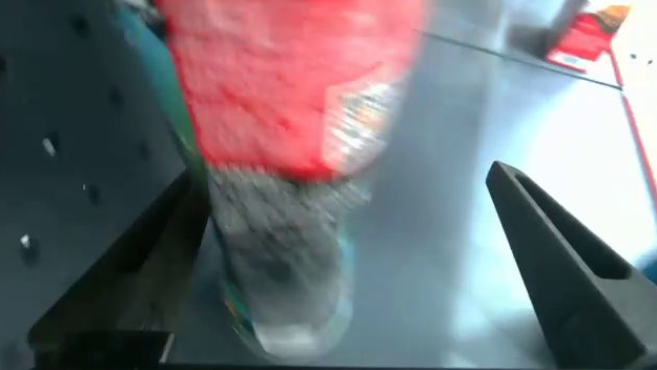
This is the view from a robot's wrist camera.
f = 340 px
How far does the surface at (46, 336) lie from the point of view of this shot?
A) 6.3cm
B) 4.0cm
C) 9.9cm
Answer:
A
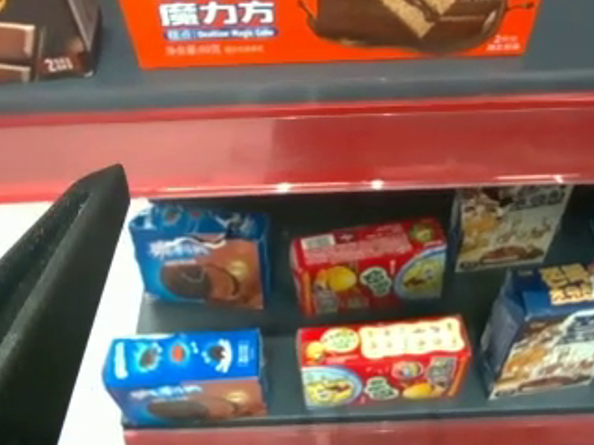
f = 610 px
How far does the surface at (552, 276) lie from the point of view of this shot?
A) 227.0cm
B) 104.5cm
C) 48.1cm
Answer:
C
